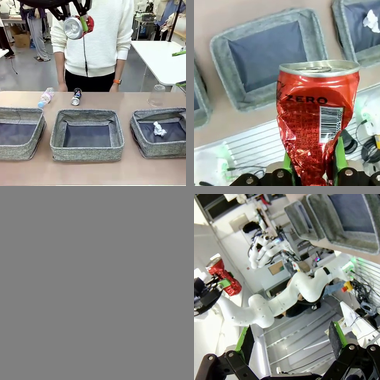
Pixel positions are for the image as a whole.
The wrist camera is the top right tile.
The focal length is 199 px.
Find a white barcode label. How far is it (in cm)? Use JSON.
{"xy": [327, 123], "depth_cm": 11.4}
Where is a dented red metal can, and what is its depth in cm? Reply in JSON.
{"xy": [315, 146], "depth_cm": 11.7}
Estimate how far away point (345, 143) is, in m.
0.856
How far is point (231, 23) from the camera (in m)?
0.499
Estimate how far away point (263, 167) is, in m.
0.863
